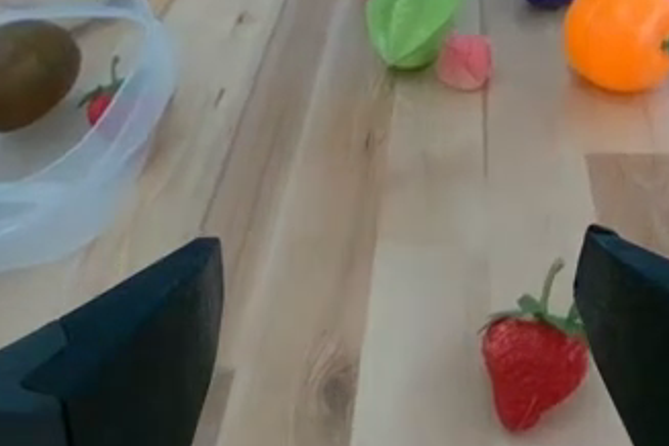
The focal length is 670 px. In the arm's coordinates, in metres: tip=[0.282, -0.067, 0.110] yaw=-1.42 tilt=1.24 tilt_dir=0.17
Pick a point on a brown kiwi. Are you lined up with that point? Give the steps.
Brown kiwi: at (11, 72)
Going straight down, the gripper lands: below the picture
Error right in the picture ≈ -0.170 m
Error up in the picture ≈ 0.194 m
Picture right, in the arm's axes = (cos(yaw), sin(yaw)) = (cos(-1.42), sin(-1.42)) = (0.150, -0.989)
Picture up, in the arm's axes = (-sin(yaw), cos(yaw)) = (0.989, 0.150)
Move = error right * picture right + error up * picture up = -0.170 * (0.150, -0.989) + 0.194 * (0.989, 0.150) = (0.166, 0.197) m
Target = tip + move = (0.282, -0.067) + (0.166, 0.197) = (0.448, 0.130) m
Length of the move = sqrt(0.166^2 + 0.197^2) = 0.258 m
Lined up (within 0.02 m)? 0.258 >= 0.02, so no
